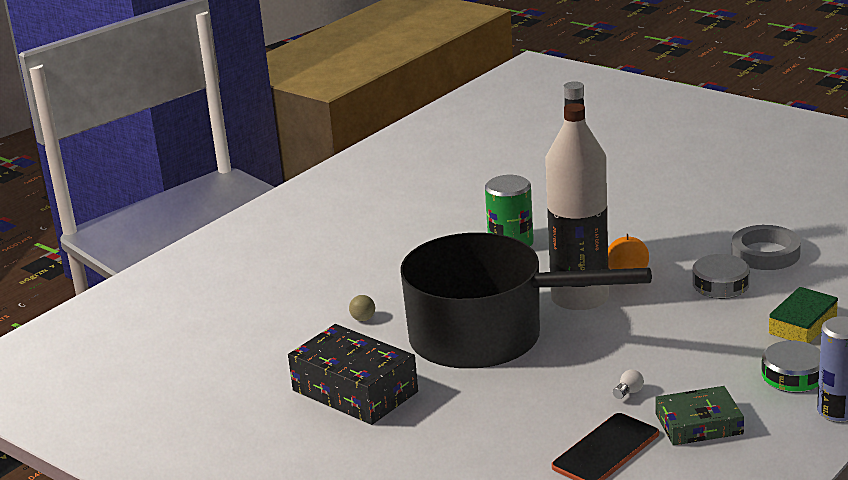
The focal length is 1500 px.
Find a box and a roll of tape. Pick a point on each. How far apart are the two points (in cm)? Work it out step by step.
Box: at (353, 373), depth ~ 203.0 cm
Roll of tape: at (770, 237), depth ~ 238.9 cm
Gap across the image ~ 67.2 cm
Depth gap = 238.9 - 203.0 = 35.9 cm
Distance = sqrt(gap across the image**2 + depth gap**2) = sqrt(67.2**2 + 35.9**2) = 76.2 cm
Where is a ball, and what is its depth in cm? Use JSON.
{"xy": [362, 308], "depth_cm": 224.7}
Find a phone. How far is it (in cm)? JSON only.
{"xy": [605, 448], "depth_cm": 192.8}
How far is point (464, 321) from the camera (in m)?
2.095
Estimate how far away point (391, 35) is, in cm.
386.5
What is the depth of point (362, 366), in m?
2.044
